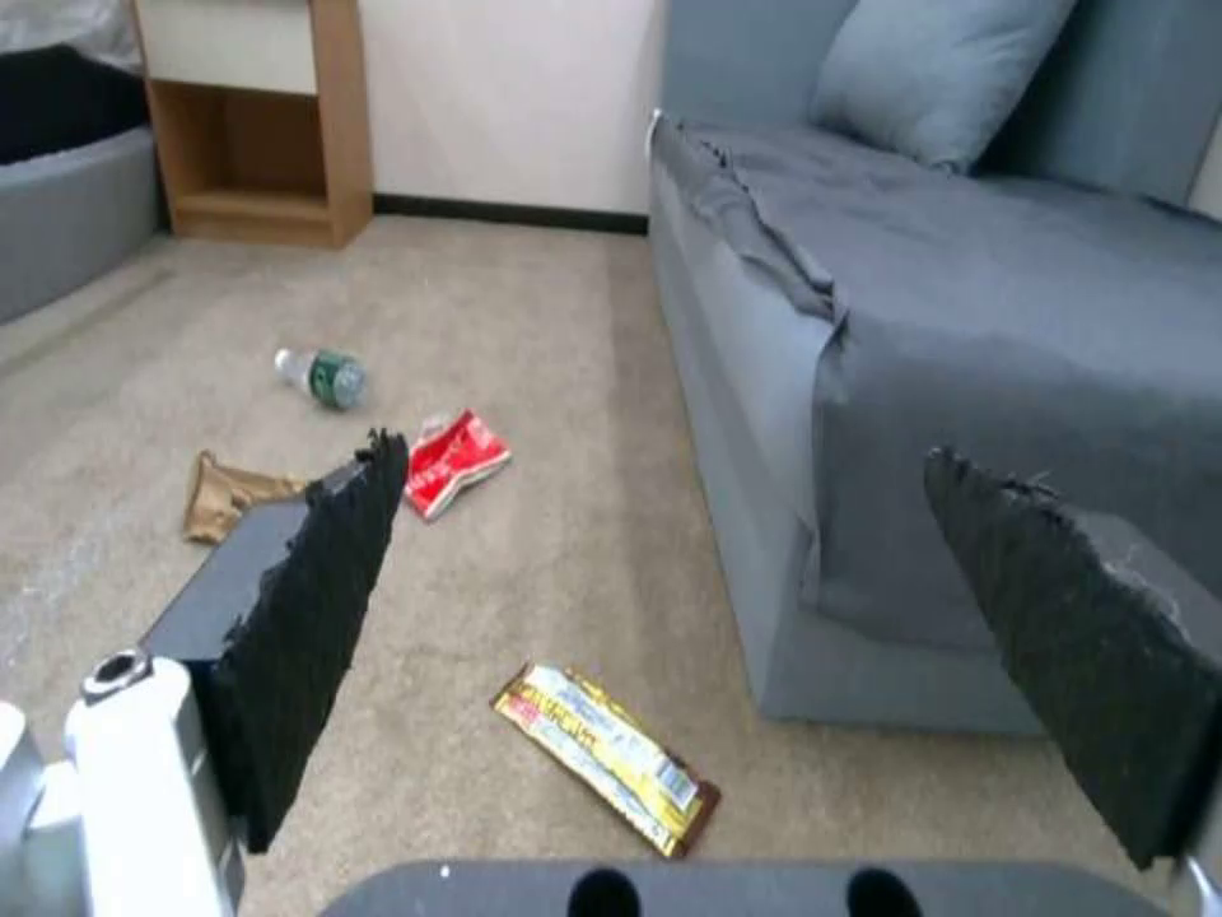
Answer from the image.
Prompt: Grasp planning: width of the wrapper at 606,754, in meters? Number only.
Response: 0.067

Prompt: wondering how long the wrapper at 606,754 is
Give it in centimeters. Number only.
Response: 20.0

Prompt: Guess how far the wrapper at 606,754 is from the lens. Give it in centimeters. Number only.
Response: 55.1

